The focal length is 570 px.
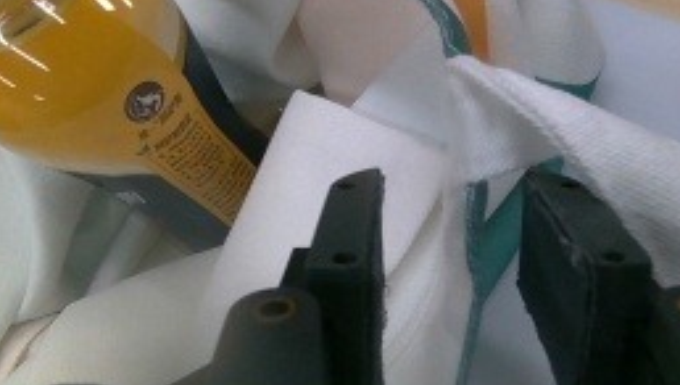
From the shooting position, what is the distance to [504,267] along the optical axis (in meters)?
0.211

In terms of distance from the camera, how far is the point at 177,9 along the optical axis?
0.162 metres

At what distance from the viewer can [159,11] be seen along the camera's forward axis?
0.152 meters

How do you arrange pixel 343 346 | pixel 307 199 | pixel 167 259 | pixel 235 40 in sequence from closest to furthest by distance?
pixel 343 346 → pixel 307 199 → pixel 235 40 → pixel 167 259

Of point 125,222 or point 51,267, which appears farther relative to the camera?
point 125,222

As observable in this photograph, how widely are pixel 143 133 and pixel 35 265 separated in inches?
3.67

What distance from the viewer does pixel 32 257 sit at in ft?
0.716

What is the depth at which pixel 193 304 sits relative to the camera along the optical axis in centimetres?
19.1

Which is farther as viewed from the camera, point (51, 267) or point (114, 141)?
point (51, 267)

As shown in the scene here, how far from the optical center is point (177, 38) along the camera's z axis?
0.514 feet

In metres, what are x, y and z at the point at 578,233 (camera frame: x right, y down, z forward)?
(0.034, 0.006, 0.078)

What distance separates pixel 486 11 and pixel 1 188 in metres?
0.197

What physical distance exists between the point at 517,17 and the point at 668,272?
132mm

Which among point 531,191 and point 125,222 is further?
point 125,222

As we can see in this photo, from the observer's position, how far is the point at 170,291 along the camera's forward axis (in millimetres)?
196

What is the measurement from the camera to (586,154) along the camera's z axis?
8.9 centimetres

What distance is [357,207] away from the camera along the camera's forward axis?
0.301 ft

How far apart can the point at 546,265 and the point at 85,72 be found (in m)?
0.114

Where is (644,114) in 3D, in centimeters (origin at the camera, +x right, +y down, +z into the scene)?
(12.9, -3.3, 22.8)

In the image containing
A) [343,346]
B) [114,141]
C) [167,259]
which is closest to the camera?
[343,346]

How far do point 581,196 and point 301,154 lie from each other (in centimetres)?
10.5

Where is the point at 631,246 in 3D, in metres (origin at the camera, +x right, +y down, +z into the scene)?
(0.039, 0.007, 0.073)

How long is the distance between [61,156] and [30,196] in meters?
0.078
